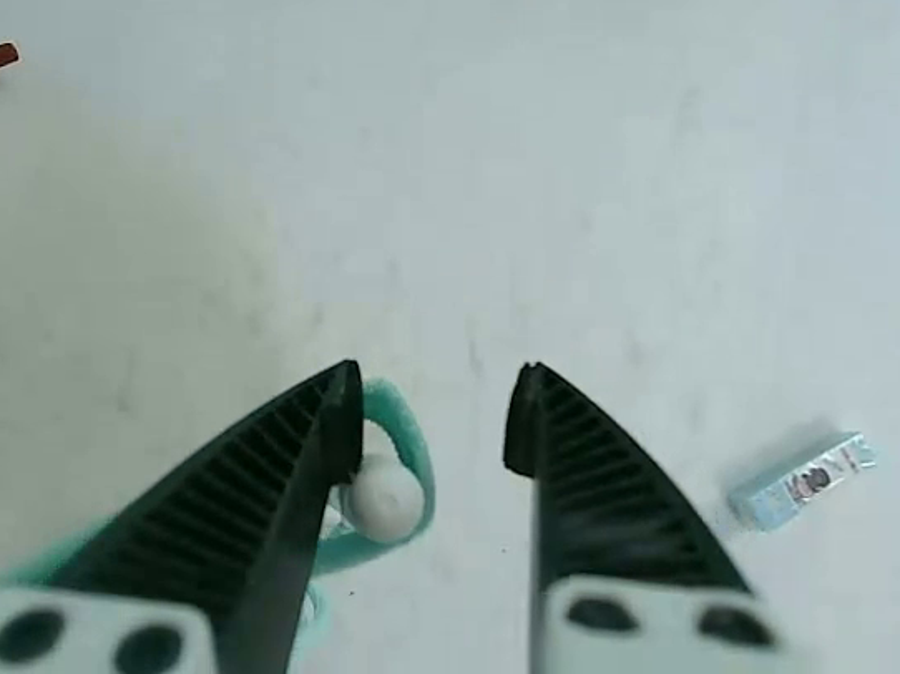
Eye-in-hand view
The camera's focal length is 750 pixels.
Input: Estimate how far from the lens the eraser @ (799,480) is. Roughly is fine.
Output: Measured from the camera, the eraser @ (799,480) is 32 cm away.
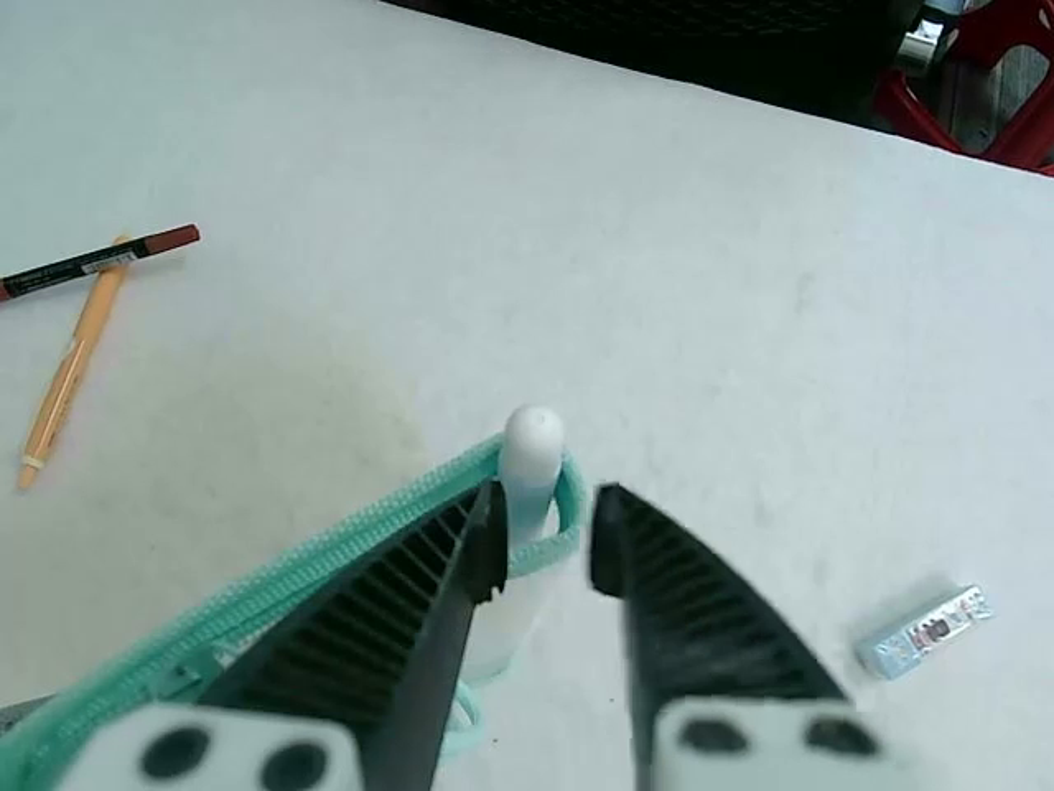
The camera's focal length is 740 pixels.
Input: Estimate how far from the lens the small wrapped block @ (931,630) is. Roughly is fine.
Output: Measured from the camera, the small wrapped block @ (931,630) is 34 cm away.
